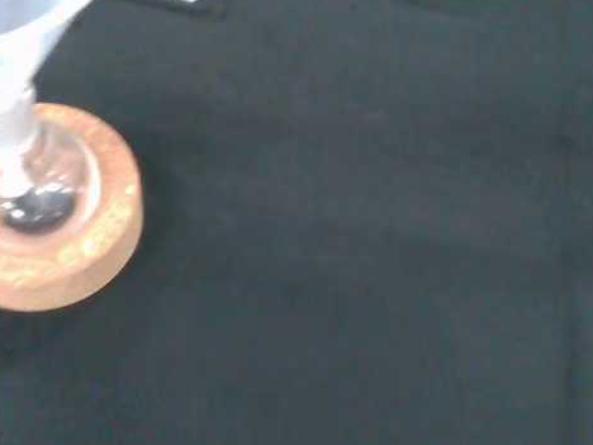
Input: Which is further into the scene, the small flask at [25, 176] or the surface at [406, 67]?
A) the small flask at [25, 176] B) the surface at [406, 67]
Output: B
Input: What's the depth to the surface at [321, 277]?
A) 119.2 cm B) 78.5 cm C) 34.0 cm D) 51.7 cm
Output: C
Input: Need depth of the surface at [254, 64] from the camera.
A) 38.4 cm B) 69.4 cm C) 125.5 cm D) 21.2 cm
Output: A
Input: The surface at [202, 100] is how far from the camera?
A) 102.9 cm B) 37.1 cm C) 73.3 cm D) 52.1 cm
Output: B
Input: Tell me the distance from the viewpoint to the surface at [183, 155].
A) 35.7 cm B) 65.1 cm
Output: A
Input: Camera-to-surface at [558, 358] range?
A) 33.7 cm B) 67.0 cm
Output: A
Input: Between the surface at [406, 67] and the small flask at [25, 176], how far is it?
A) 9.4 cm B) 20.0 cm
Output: B
